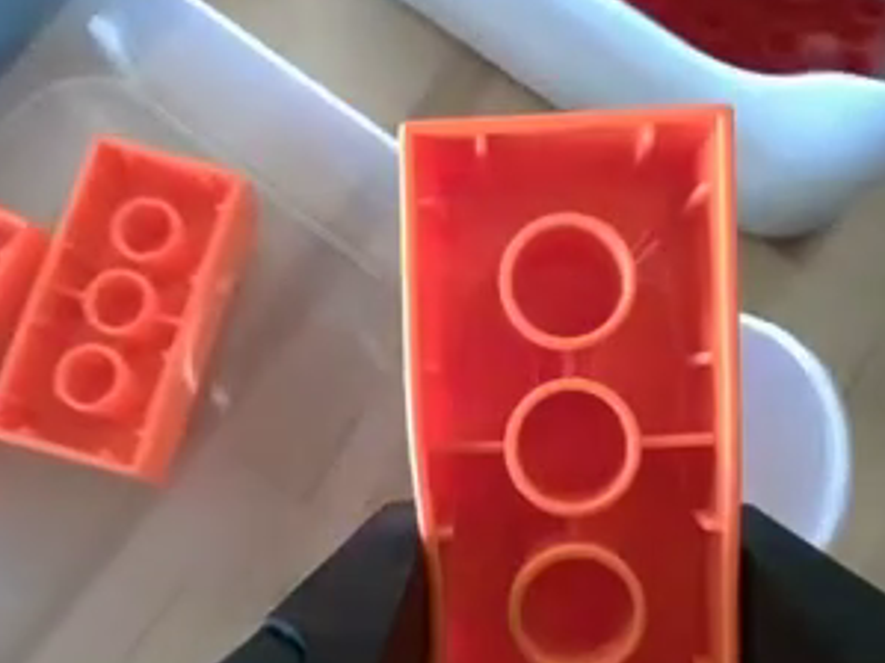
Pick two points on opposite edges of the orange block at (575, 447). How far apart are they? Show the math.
Physical size ≈ 3.2 cm
Opposite edges: (412, 451), (734, 445)
Size in the image = √((734 − 412)² + (451 − 445)²) = 322 px
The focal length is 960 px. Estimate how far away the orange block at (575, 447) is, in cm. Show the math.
Depth = focal length × physical size / size in the image = 960 × 3.2 / 322 = 9.5 cm
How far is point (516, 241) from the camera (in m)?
0.096
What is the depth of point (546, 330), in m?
0.099
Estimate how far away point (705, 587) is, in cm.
9.5
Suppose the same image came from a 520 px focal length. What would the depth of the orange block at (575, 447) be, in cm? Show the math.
Depth = focal length × physical size / size in the image = 520 × 3.2 / 322 = 5.2 cm
